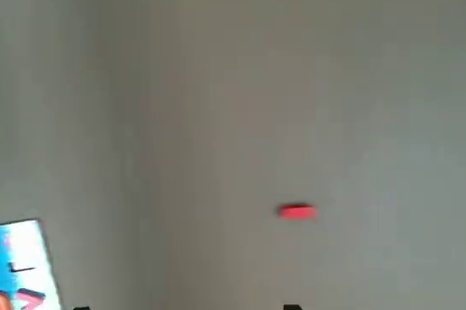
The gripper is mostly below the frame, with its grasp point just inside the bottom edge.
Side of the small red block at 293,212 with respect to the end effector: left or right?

right

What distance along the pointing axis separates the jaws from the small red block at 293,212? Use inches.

8

